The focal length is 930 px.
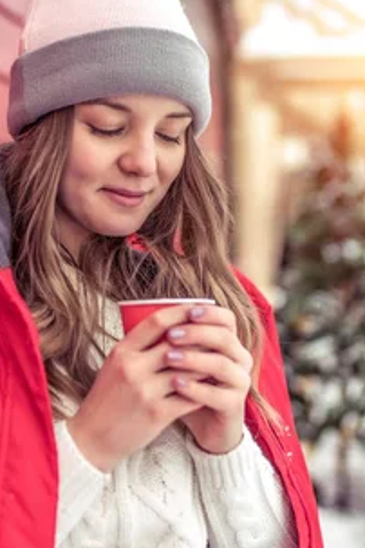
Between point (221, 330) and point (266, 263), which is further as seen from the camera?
point (266, 263)

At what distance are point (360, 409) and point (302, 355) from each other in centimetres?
32

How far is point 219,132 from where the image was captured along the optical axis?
8.15 m

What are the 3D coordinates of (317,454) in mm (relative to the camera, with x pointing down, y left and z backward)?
(963, -722, -5066)

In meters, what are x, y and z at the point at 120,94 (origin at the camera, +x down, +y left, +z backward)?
(-0.23, 0.08, -1.16)

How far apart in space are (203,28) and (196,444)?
6521mm

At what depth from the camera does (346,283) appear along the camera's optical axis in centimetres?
397

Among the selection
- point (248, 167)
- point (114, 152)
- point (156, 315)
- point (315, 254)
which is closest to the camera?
point (156, 315)

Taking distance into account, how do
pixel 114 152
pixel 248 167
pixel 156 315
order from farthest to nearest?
1. pixel 248 167
2. pixel 114 152
3. pixel 156 315

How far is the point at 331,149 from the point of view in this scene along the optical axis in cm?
515

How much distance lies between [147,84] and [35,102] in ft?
0.48

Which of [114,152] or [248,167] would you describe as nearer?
[114,152]

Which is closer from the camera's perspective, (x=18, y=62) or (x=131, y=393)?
(x=131, y=393)

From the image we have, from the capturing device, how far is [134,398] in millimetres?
999

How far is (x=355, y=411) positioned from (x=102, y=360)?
2.83 metres

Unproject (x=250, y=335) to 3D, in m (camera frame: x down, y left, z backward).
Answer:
(0.08, -0.09, -1.30)

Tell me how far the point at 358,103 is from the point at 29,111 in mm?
10026

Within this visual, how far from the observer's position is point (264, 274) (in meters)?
8.78

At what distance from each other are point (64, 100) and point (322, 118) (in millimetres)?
9940

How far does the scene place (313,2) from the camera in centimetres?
882

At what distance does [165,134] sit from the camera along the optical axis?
123 cm

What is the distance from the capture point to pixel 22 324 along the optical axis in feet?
3.31

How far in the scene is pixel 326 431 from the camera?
3910 millimetres
